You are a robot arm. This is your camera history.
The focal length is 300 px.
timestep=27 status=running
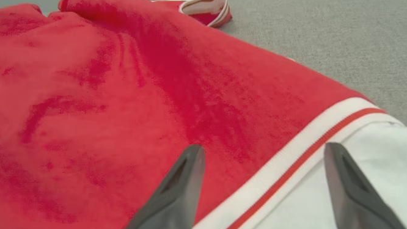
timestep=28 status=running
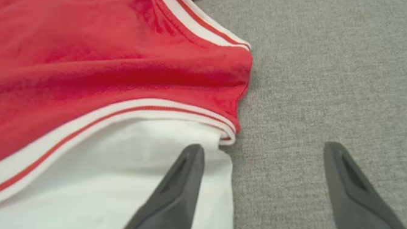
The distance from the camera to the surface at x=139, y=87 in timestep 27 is 202 mm.
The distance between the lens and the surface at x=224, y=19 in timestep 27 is 267 mm.
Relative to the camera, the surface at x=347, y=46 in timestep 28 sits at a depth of 174 mm.
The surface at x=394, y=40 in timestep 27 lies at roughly 232 mm from the camera.
